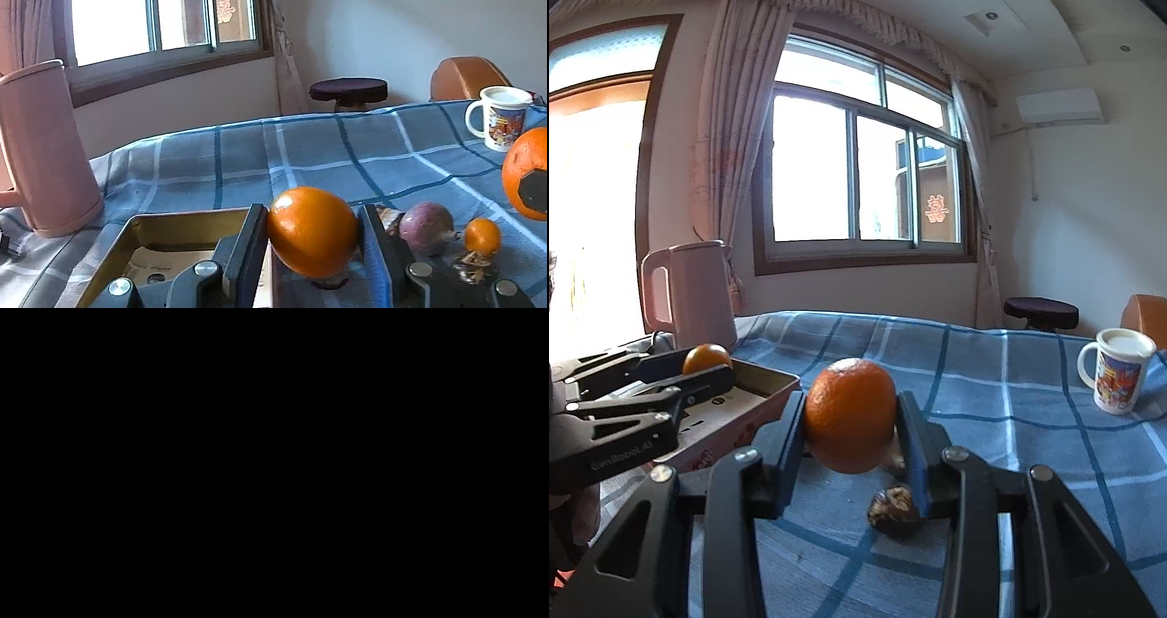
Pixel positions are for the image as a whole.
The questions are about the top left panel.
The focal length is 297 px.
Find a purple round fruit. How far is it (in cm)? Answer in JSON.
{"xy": [428, 227], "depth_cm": 23.0}
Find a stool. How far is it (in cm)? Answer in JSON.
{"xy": [348, 91], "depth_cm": 216.0}
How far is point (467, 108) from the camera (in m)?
0.534
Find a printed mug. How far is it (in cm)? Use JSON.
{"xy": [502, 119], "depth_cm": 42.0}
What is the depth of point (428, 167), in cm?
42.1
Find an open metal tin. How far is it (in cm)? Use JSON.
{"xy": [163, 227], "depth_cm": 26.6}
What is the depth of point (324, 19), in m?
2.589
